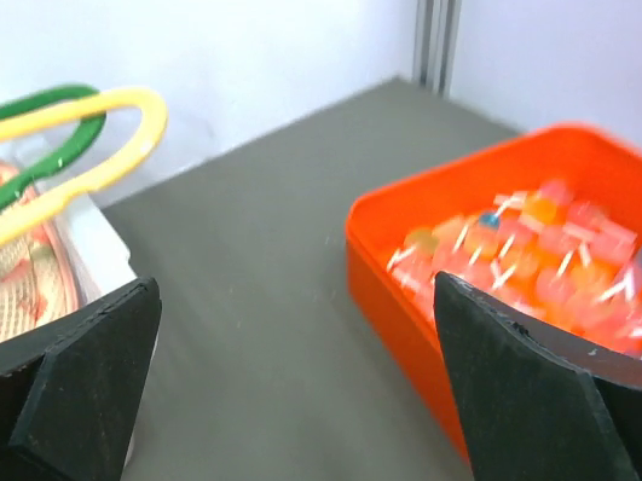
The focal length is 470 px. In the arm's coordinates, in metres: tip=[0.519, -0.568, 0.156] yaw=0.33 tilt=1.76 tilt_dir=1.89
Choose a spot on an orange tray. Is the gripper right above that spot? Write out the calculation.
Orange tray: pixel (612, 175)
Spot straight below the gripper: (318, 465)
Error right in the picture ≈ 0.199 m
Error up in the picture ≈ 0.155 m
Picture right, in the arm's axes = (cos(yaw), sin(yaw)) = (cos(0.33), sin(0.33)) = (0.946, 0.324)
Picture up, in the arm's axes = (-sin(yaw), cos(yaw)) = (-0.324, 0.946)
Move = error right · picture right + error up · picture up = 0.199 · (0.946, 0.324) + 0.155 · (-0.324, 0.946) = (0.138, 0.211) m
New position = tip + move = (0.519, -0.568) + (0.138, 0.211) = (0.657, -0.357) m
Length of the move = √(0.138² + 0.211²) = 0.252 m
Lined up (within 0.02 m)? 0.252 ≥ 0.02, so no
